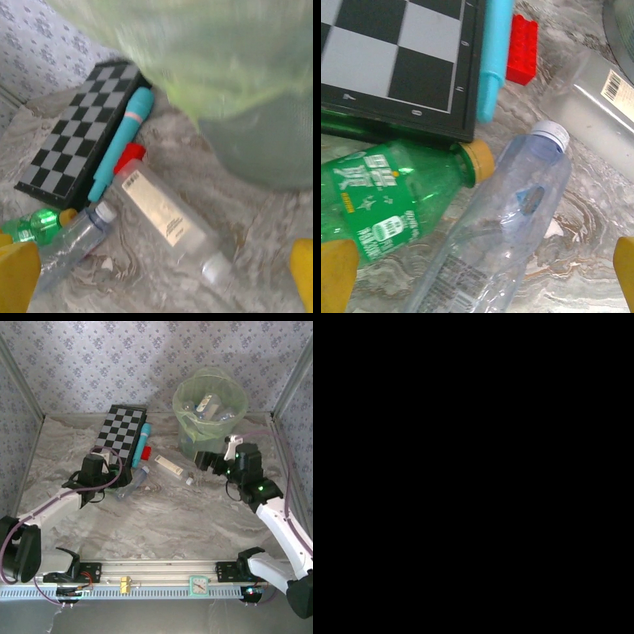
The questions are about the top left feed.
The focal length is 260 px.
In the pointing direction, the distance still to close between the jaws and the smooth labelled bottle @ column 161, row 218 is seven inches.
